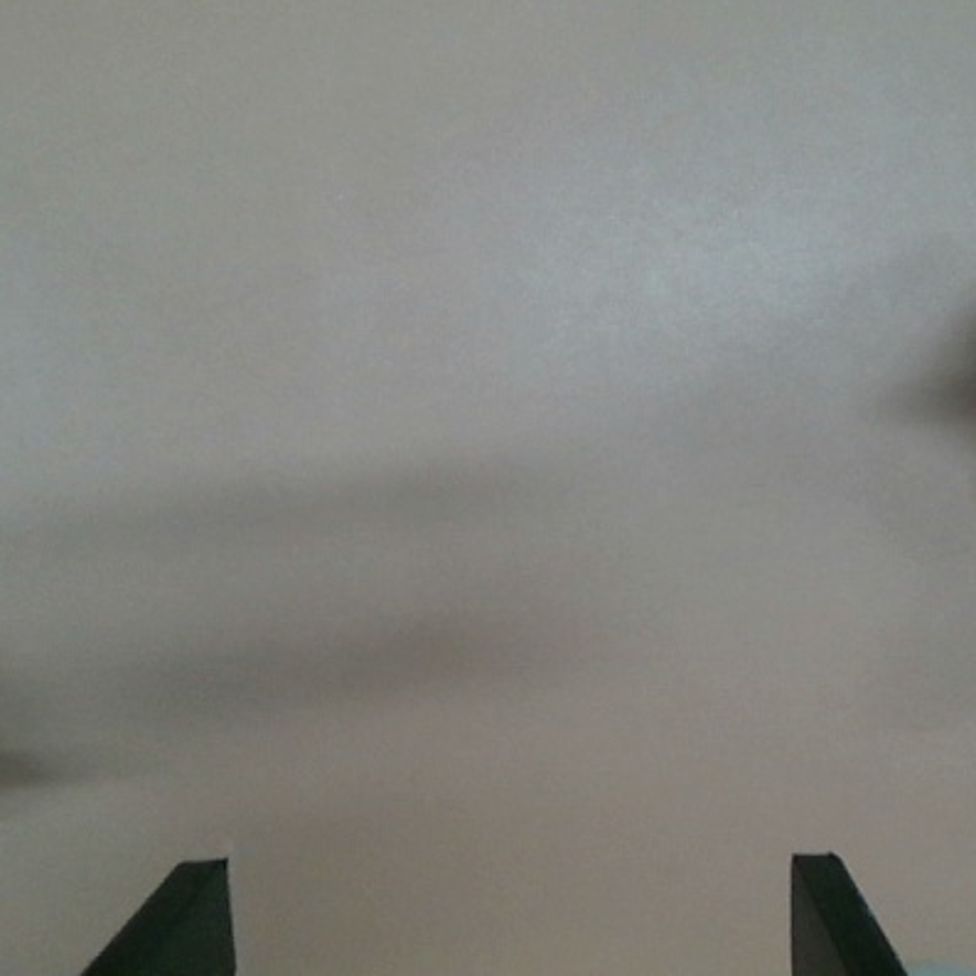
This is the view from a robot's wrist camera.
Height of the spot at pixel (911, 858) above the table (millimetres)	0
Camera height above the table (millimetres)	550
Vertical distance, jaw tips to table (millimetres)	399
